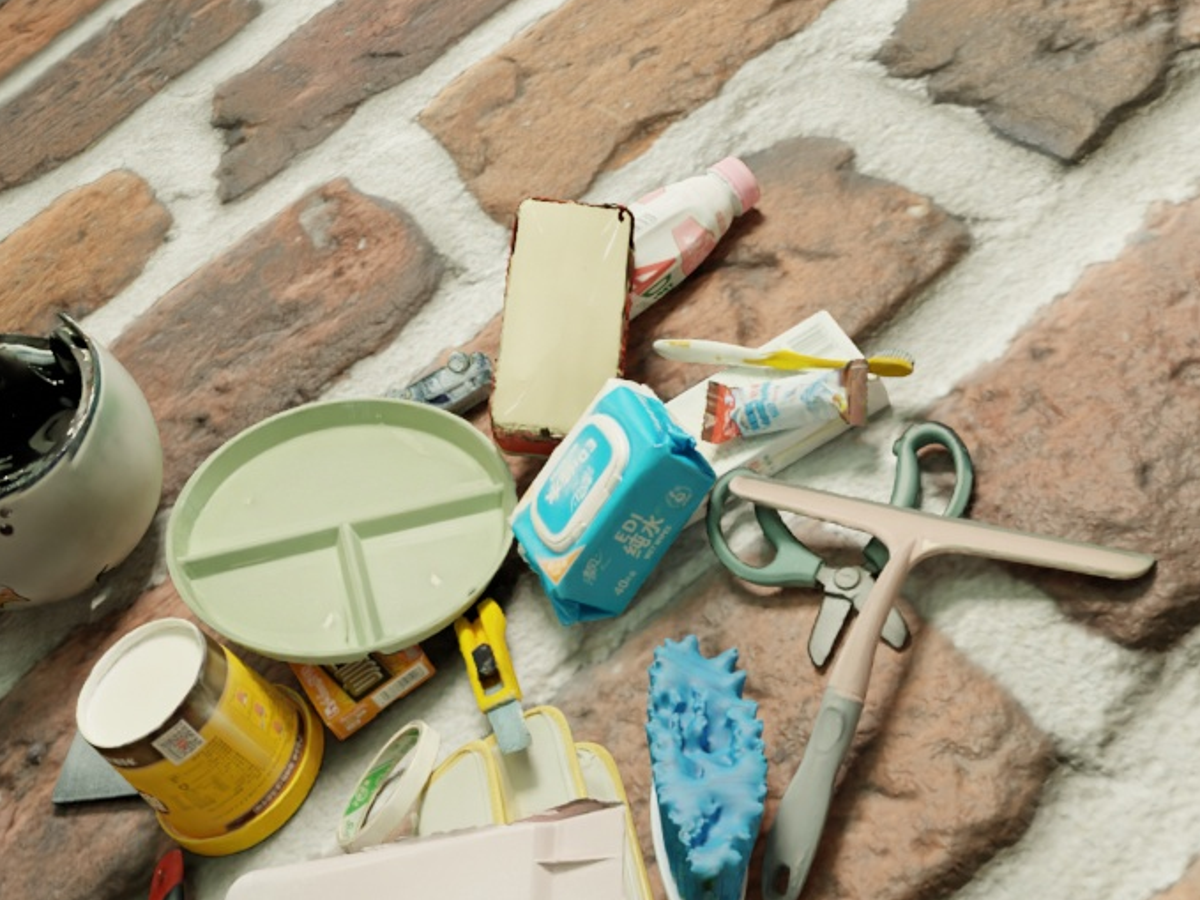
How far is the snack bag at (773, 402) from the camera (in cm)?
99.3
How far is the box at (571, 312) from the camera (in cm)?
107.5
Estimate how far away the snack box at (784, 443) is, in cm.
103.5
